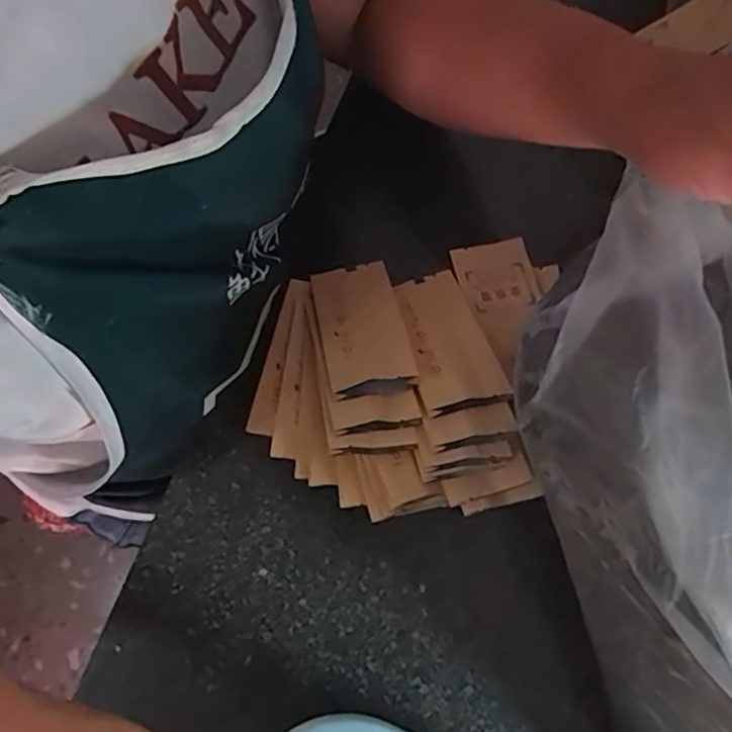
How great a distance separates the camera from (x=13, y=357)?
8.75 inches

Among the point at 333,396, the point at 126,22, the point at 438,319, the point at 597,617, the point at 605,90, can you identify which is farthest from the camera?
the point at 438,319

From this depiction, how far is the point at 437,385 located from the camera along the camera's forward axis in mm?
347

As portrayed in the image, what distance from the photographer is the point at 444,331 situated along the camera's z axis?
14.71 inches

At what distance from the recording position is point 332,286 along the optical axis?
0.402 m

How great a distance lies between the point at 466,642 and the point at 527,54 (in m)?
0.325

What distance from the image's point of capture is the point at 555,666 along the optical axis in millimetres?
354

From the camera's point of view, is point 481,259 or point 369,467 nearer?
point 369,467

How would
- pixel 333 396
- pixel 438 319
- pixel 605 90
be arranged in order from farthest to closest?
1. pixel 438 319
2. pixel 333 396
3. pixel 605 90

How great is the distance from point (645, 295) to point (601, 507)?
0.312 ft

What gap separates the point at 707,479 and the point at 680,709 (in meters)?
0.100

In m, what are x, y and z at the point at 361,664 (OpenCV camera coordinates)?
(-0.003, 0.180, 0.355)

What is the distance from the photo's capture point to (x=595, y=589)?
271 mm

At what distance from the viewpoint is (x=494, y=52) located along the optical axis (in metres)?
0.295

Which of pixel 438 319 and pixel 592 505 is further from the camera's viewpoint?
pixel 438 319

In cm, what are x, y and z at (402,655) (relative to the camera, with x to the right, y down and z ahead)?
(2.2, 17.5, 35.6)

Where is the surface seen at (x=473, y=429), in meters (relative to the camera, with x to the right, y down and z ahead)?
(0.061, 0.036, 0.333)

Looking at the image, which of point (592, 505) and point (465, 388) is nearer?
point (592, 505)

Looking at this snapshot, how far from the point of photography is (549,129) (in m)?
0.286

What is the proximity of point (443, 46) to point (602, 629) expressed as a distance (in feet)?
1.014

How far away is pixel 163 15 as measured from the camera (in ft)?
0.708

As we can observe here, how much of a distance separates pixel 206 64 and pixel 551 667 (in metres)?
0.370

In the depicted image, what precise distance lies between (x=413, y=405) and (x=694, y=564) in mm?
160
